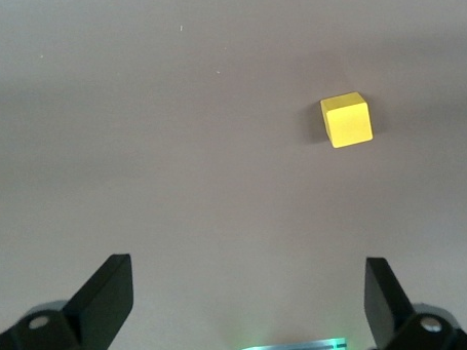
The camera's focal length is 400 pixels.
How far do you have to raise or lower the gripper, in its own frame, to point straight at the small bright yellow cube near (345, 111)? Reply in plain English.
The TCP, moving up or down in the tool frame to center on the small bright yellow cube near (345, 111), needs to go 3.7 cm up.
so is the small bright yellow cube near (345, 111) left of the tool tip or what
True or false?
false
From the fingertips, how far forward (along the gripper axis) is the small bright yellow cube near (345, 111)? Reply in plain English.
The forward offset of the small bright yellow cube near (345, 111) from the gripper's fingertips along the approach axis is 31.3 cm.
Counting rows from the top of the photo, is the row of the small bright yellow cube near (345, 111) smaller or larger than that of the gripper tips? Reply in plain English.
The row number is smaller for the small bright yellow cube near (345, 111).
